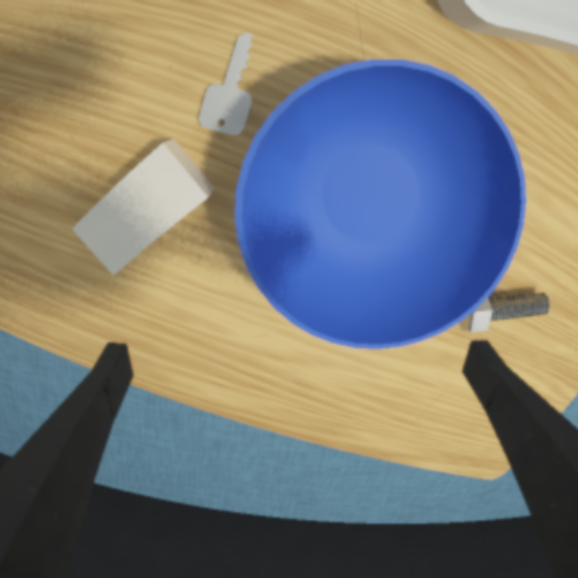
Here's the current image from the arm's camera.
the block at (143, 206) in-plane TCP correction - 76 mm to the left and 22 mm up.
gripper-frame vertical shift to the key at (228, 95) - 77 mm up.
jaw alignment to the bowl at (381, 204) - 52 mm to the right and 18 mm up.
wrist cam up-down from the tool axis to the spot at pixel (564, 52) - 125 mm up.
TCP approach distance the key at (228, 95) - 120 mm.
nearest to gripper (the bolt at (506, 310) | the spot at pixel (394, 297)) - The spot at pixel (394, 297).
